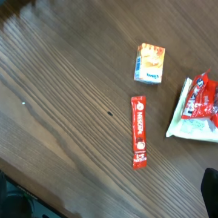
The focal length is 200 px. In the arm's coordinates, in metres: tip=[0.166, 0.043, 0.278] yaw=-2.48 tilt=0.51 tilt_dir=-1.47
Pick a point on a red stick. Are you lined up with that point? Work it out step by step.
Red stick: at (139, 132)
Spot straight below the gripper: (59, 122)
Gap right in the image ≈ 0.164 m
Gap up in the image ≈ -0.025 m
Image right, in the arm's axes = (cos(yaw), sin(yaw)) = (cos(-2.48), sin(-2.48)) = (-0.789, -0.614)
Image up, in the arm's axes = (-sin(yaw), cos(yaw)) = (0.614, -0.789)
Move = gap right * image right + gap up * image up = 0.164 * (-0.789, -0.614) + (-0.025) * (0.614, -0.789) = (-0.145, -0.081) m
Goal = tip + move = (0.166, 0.043) + (-0.145, -0.081) = (0.021, -0.038) m
Distance to move = sqrt((-0.145)^2 + (-0.081)^2) = 0.166 m
Lined up (within 0.02 m)? 0.166 >= 0.02, so no
